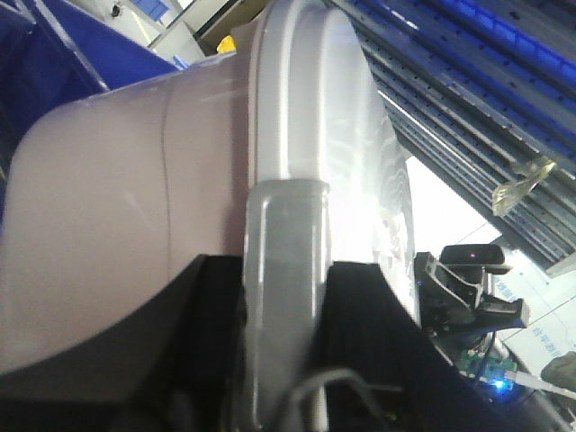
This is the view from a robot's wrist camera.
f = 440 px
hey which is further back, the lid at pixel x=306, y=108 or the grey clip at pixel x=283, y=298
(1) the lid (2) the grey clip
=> 1
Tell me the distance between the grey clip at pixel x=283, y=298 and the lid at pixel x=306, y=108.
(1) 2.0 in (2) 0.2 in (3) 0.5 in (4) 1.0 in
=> 1
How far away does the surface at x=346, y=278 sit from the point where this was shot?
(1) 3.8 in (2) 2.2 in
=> 1
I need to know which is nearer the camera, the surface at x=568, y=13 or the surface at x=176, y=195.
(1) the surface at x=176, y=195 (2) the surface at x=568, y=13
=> 1
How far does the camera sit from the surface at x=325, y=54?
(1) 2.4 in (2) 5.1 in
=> 2
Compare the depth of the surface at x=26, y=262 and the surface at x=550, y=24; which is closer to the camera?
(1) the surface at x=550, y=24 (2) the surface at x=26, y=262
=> 2
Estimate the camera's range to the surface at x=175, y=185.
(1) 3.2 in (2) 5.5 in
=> 2
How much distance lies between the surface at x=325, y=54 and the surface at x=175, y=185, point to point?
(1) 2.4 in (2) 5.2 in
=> 1
